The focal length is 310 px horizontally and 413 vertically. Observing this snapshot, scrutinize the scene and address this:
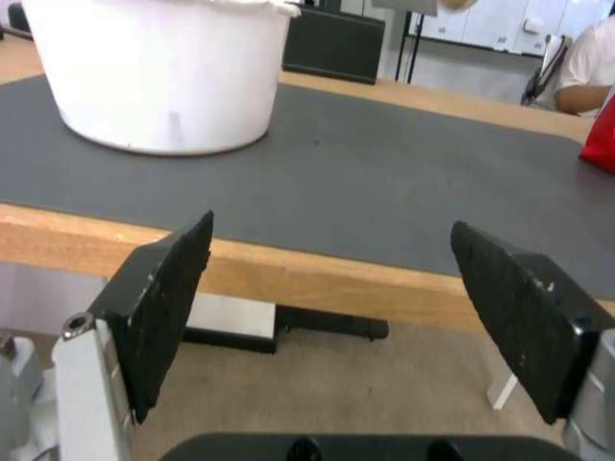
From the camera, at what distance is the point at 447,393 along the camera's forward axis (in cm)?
110.9

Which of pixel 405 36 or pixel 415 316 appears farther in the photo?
pixel 405 36

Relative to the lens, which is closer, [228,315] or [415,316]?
[415,316]

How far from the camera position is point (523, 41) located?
2663 mm

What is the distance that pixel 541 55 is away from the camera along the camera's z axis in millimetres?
2698

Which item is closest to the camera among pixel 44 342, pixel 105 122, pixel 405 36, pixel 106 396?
pixel 106 396

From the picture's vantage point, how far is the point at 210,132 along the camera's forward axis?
0.276m

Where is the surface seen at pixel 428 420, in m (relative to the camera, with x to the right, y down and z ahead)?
(0.407, 0.464, 1.022)

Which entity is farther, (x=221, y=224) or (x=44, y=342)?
(x=44, y=342)

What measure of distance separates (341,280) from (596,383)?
0.454ft

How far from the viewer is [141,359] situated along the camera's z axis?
80 mm

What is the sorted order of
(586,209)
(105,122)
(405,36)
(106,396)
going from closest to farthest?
(106,396) → (105,122) → (586,209) → (405,36)

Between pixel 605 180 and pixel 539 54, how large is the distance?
304.6 cm

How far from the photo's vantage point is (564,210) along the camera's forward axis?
0.315 meters

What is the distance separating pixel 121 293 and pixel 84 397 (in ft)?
0.078

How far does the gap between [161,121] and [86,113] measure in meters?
0.059

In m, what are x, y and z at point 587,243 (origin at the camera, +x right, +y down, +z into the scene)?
(0.248, 0.007, 0.270)

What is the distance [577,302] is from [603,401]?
0.018m

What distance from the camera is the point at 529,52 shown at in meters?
2.700

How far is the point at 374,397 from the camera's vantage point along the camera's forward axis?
1052mm

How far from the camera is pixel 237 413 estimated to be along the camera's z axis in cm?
93.6

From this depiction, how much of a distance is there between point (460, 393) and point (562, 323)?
1.227 meters

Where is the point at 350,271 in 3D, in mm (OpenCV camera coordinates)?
(30, 19, 203)
